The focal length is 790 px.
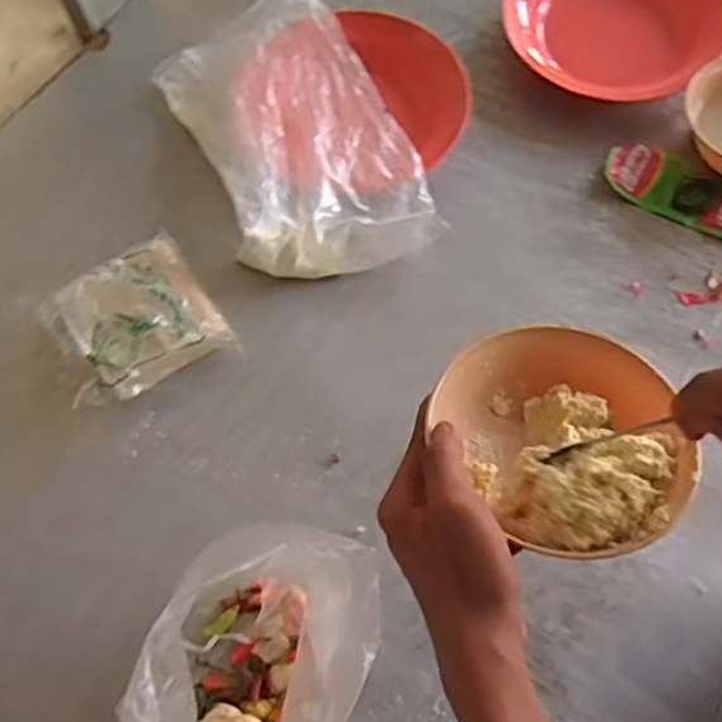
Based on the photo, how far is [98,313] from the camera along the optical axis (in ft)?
1.960

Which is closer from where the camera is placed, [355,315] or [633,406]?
[633,406]

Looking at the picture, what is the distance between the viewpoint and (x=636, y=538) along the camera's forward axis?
402 mm

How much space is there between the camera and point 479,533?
1.233 ft

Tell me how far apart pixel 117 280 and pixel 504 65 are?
42.1cm

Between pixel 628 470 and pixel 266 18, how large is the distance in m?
0.546

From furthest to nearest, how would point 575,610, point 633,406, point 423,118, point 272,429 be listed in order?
point 423,118
point 272,429
point 575,610
point 633,406

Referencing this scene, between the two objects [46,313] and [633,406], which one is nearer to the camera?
[633,406]

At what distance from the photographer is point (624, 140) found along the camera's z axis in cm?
74.0

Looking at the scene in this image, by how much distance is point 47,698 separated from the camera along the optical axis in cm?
54.0

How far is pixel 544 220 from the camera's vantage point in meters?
0.700

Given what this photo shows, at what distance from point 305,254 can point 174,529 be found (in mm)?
241

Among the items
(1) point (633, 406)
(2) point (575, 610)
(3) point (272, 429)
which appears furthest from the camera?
(3) point (272, 429)

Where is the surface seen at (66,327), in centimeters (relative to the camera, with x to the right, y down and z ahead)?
(-22.8, -2.6, 62.0)

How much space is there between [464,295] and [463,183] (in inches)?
4.68

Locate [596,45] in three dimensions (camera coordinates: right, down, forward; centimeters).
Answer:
(23.9, -32.1, 79.5)

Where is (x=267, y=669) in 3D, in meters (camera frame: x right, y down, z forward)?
(-0.063, 0.209, 0.536)

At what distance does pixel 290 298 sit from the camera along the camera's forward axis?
66.5cm

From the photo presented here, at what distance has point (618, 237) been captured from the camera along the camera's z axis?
0.685 meters

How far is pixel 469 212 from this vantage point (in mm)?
700

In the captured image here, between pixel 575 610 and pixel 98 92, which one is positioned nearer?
pixel 575 610

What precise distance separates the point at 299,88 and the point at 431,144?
130mm

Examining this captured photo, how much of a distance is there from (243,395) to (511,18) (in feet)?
1.385
